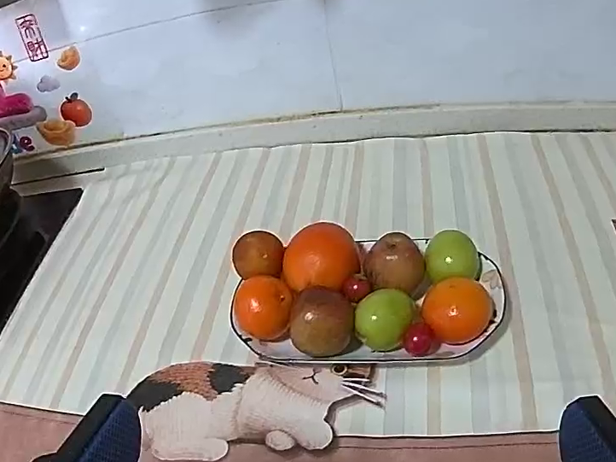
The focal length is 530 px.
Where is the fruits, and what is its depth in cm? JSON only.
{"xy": [322, 257], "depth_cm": 50.3}
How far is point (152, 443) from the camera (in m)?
0.45
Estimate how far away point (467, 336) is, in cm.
46.2
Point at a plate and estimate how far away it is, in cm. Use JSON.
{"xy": [495, 325], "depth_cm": 47.4}
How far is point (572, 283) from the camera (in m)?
0.53
